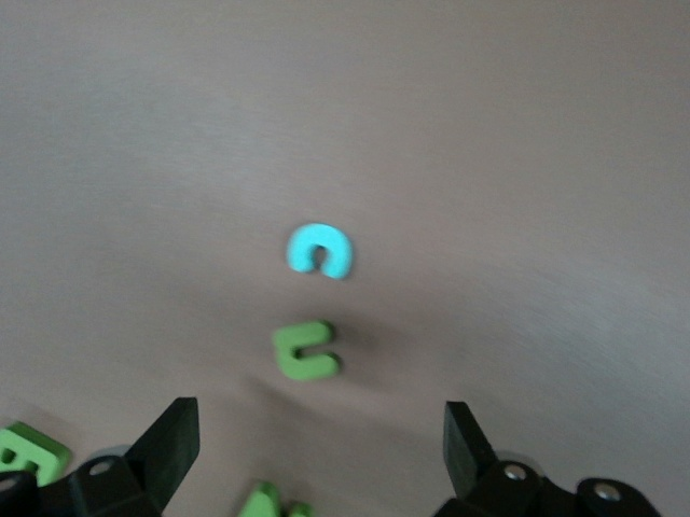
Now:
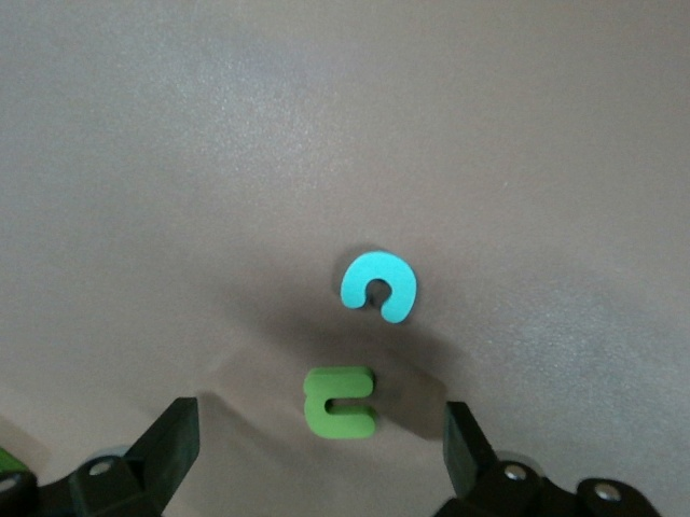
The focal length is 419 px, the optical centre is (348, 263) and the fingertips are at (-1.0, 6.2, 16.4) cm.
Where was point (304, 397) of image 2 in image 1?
[274, 349]
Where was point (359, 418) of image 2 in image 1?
[323, 360]
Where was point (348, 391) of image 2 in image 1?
[309, 339]
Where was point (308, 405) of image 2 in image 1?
[278, 354]
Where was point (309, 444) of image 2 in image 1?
[286, 389]
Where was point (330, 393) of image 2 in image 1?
[294, 343]
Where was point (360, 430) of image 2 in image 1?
[326, 370]
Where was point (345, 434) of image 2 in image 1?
[313, 375]
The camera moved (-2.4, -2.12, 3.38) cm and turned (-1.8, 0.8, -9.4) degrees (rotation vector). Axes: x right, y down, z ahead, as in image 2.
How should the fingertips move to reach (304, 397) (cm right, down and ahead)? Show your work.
Match in image 1: (274, 349)
Lens distortion: small
Without the rotation = (274, 349) rotated by (1.8, -0.8, 9.4) degrees = (256, 322)
Disparity in y = 322 - 397 = -75 px
Pixels from centre = 322 - 263 = 59 px
Depth = (focal length * move down - pixels from centre * move ahead) / disparity = (419 * (-2.12) - 59 * 3.38) / (-75) = (-888.28 - 199.42) / (-75) = -1087.7 / (-75) = 14.5 cm
Right of the camera = (x - centre x) * depth / focal length = (304 - 348) * 14.5 / 419 = -1.5 cm
Down from the camera = (y - centre y) * depth / focal length = (397 - 263) * 14.5 / 419 = 4.6 cm
Offset = (right, down, depth) - fingertips = (-1.5, 4.6, 14.5) - (-1.0, 6.2, 16.4) = (-0.5, -1.6, -1.9) cm
Between the fingers? maybe
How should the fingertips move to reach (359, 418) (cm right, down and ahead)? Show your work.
Match in image 1: (323, 360)
Lens distortion: small
Without the rotation = (323, 360) rotated by (1.8, -0.8, 9.4) degrees = (303, 341)
Disparity in y = 341 - 418 = -77 px
Pixels from centre = 341 - 263 = 78 px
Depth = (focal length * move down - pixels from centre * move ahead) / disparity = (419 * (-2.12) - 78 * 3.38) / (-77) = (-888.28 - 263.64) / (-77) = -1151.92 / (-77) = 15.0 cm
Right of the camera = (x - centre x) * depth / focal length = (359 - 348) * 15.0 / 419 = 0.4 cm
Down from the camera = (y - centre y) * depth / focal length = (418 - 263) * 15.0 / 419 = 5.5 cm
Offset = (right, down, depth) - fingertips = (0.4, 5.5, 15.0) - (-1.0, 6.2, 16.4) = (1.4, -0.7, -1.4) cm
Between the fingers? yes
